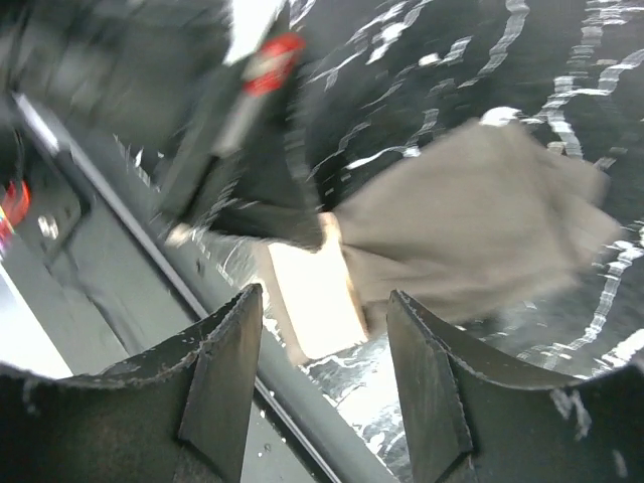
**Question:** how long is the brown cloth at (484, 223)
Report lengths in centimeters. Reply in plain English.
**Answer:** The physical length of the brown cloth at (484, 223) comes to roughly 14.7cm.

**Question:** Check whether the width of the brown cloth at (484, 223) is under 20cm. Return a boolean.
**Answer:** true

